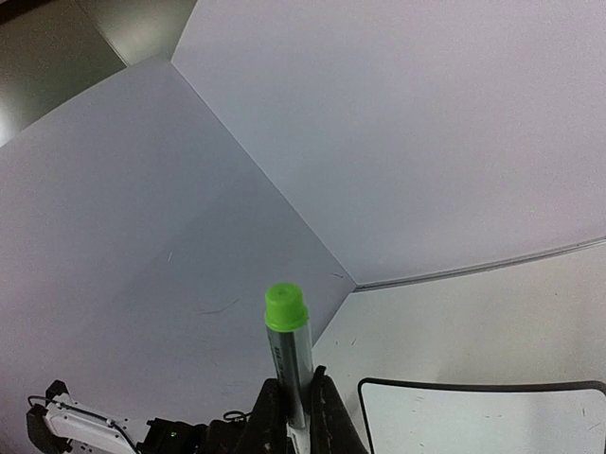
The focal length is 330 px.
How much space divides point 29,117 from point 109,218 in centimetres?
48.8

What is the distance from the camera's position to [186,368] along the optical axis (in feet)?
2.330

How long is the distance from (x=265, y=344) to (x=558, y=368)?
0.690 metres

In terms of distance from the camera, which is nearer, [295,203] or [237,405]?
[237,405]

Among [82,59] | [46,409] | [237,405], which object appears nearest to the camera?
[46,409]

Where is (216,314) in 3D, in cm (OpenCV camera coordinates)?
(-20.1, 21.8, 78.9)

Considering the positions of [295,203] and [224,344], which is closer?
[224,344]

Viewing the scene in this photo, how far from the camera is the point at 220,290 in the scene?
0.809m

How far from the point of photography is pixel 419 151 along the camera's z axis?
1.993 ft

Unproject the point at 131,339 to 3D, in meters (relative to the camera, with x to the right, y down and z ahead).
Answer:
(-0.381, 0.256, 0.660)

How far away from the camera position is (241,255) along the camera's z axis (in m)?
0.866

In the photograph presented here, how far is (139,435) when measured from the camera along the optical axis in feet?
1.169

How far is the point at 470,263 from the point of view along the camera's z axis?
2.283 feet

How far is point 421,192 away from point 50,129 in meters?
0.921

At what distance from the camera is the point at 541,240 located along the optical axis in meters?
0.536

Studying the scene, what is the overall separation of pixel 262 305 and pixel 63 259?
52.4 cm

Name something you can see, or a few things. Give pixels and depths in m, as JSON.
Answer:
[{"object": "silver marker", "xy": [292, 355], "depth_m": 0.081}]

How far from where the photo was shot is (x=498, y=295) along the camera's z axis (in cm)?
54.7
